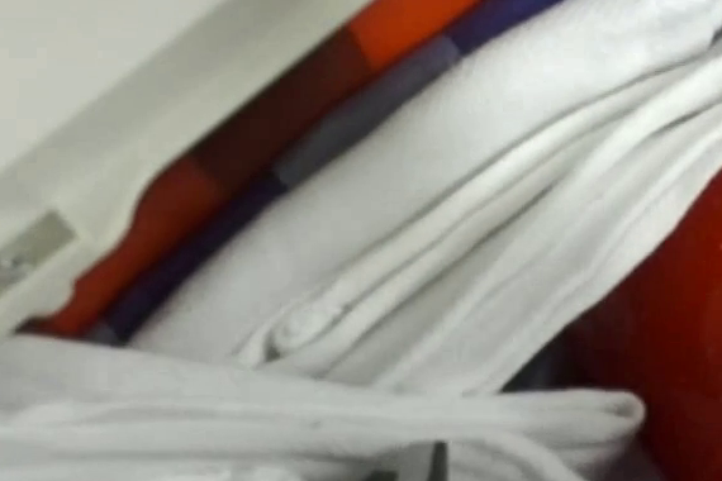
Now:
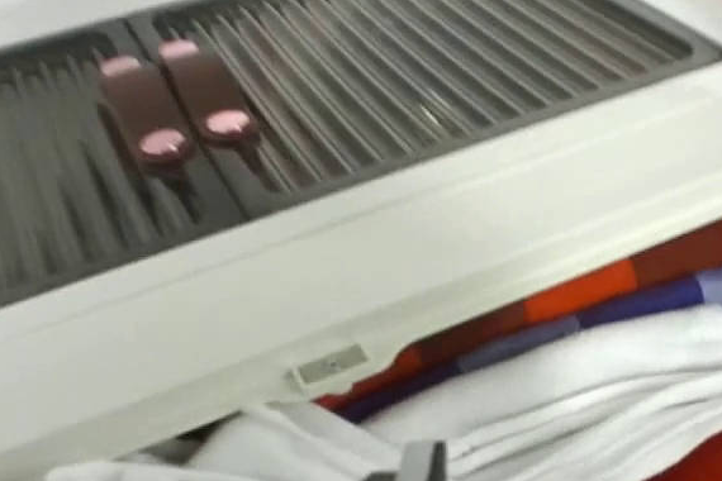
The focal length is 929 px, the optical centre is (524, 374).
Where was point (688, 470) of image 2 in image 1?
[690, 233]
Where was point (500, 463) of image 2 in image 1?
[396, 318]
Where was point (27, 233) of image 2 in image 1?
out of view
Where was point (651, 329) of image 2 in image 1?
[581, 19]
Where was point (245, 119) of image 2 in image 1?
out of view
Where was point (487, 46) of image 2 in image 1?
out of view
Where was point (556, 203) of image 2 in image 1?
out of view
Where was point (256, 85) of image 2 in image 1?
out of view
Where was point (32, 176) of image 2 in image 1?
out of view
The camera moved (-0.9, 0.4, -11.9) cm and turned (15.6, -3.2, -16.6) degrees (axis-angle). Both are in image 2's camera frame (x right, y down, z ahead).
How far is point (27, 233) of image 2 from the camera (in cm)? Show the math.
Match in image 1: out of view, so can't triangulate
Depth by eye: about 31.1 cm
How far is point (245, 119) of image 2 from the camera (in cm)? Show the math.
Match in image 1: out of view, so can't triangulate
Depth by eye: about 34.4 cm
